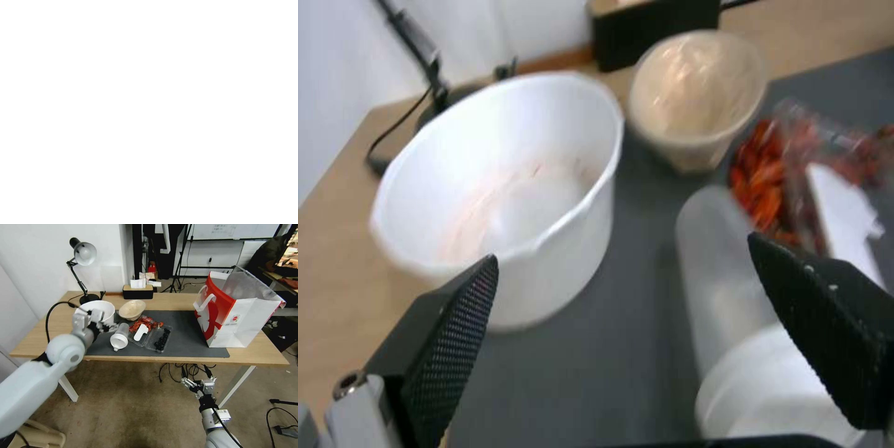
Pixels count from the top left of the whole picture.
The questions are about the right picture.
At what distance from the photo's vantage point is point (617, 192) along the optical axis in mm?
366

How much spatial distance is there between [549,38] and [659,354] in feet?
1.75

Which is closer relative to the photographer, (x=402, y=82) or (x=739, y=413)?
(x=739, y=413)

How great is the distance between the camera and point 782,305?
0.10m

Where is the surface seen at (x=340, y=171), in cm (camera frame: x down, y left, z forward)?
(-7.3, 45.1, 52.9)

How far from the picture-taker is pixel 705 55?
0.41 meters

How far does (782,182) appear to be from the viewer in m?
0.31

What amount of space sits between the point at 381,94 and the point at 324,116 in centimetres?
13.1

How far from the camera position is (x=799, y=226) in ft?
0.88

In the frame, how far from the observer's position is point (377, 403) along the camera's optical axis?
0.07 metres

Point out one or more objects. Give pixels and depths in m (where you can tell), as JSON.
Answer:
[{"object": "round white plastic bowl", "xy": [502, 186], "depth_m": 0.402}, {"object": "tan paper bowl", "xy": [696, 94], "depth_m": 0.402}, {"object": "clear plastic cup", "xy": [726, 298]}]

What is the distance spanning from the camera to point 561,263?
0.25 m

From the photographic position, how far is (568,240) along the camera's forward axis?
23.5cm

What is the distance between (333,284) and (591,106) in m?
0.36

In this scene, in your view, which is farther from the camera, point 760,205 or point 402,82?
point 402,82

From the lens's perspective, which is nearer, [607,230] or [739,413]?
[739,413]

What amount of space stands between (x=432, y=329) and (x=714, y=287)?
6.91 inches

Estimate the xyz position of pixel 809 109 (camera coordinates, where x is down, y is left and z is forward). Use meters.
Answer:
(-0.117, -0.287, 0.399)
